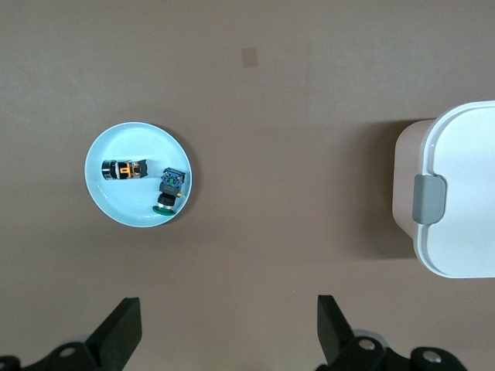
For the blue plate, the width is 184 millimeters.
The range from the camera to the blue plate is 541 millimeters.
